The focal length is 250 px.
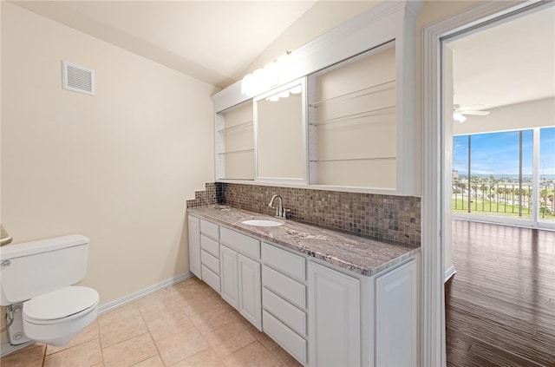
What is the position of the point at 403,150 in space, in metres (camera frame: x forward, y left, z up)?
(1.48, -0.75, 0.20)

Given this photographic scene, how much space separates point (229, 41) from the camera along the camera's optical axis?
2.46 meters

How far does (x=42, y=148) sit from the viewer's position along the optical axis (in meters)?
2.02

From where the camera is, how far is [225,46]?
8.30 ft

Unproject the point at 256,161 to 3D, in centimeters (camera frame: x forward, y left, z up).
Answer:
(262, 22, 23)

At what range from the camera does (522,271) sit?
3080mm

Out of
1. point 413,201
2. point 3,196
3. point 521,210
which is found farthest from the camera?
point 521,210

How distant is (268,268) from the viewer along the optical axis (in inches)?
71.1

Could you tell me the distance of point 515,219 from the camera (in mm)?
5562

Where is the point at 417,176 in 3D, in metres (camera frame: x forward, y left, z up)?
(1.53, -0.86, 0.04)

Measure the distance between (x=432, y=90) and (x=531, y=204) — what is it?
20.1 feet

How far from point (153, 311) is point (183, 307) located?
27 centimetres

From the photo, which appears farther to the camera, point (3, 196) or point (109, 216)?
point (109, 216)

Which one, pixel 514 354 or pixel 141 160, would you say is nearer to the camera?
pixel 514 354

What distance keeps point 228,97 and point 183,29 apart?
0.82 meters

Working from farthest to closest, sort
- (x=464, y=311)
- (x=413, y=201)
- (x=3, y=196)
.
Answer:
1. (x=464, y=311)
2. (x=3, y=196)
3. (x=413, y=201)

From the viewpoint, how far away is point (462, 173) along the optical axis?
6.56 meters

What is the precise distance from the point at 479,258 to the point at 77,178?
16.5 feet

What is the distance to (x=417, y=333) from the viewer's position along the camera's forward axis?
1.56 metres

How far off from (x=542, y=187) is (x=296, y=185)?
248 inches

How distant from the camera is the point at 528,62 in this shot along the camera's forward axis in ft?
10.2

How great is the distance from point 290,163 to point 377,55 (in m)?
1.07

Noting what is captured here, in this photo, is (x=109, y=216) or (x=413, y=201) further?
(x=109, y=216)
